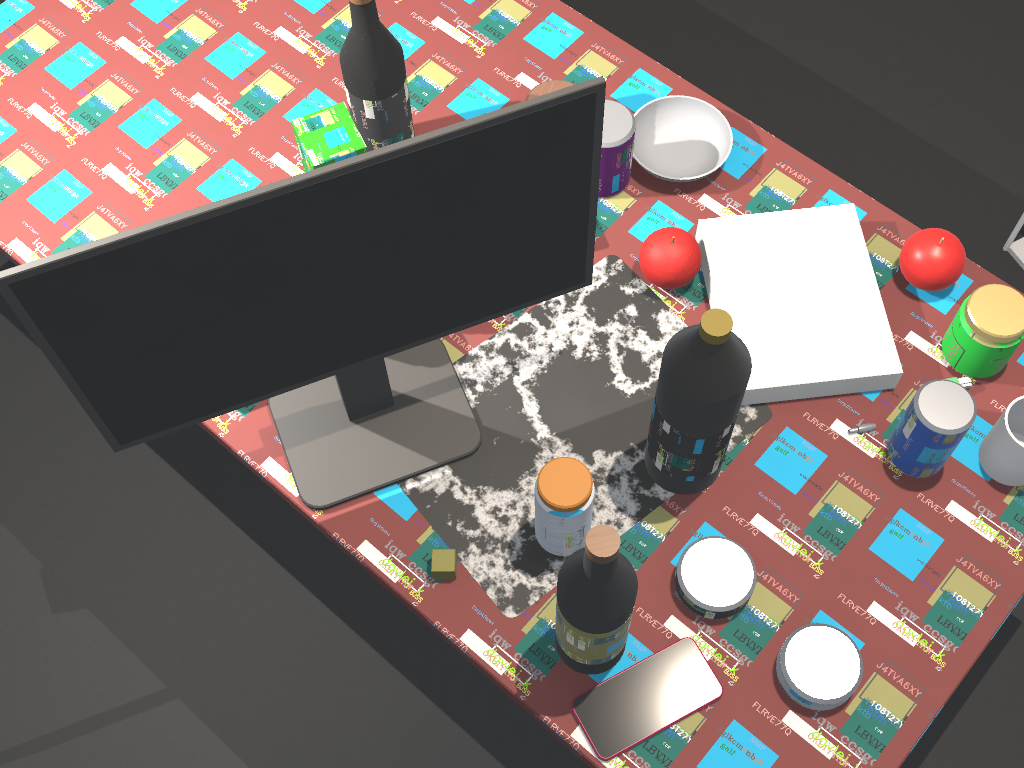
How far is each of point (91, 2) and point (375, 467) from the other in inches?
33.47

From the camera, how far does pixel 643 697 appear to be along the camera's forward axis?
1319mm

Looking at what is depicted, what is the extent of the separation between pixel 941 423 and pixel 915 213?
1.265 meters

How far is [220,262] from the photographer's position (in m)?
1.108

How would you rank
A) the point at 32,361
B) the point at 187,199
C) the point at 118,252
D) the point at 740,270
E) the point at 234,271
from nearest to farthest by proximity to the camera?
the point at 118,252 → the point at 234,271 → the point at 740,270 → the point at 187,199 → the point at 32,361

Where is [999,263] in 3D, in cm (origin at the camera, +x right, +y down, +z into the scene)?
(93.7, -23.2, 243.4)

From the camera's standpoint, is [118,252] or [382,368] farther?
[382,368]

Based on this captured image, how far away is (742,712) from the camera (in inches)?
51.91

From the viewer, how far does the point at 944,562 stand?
54.71 inches

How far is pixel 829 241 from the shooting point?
153.7cm

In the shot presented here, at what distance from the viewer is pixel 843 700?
1292 mm

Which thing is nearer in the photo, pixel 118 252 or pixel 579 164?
pixel 118 252

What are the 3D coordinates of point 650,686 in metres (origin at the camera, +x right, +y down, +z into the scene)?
(0.145, 0.316, 1.324)

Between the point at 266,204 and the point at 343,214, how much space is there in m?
0.078

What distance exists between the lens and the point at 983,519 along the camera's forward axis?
1.412 metres

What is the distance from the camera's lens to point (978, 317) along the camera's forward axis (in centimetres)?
141.9

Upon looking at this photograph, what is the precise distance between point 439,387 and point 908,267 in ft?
1.897
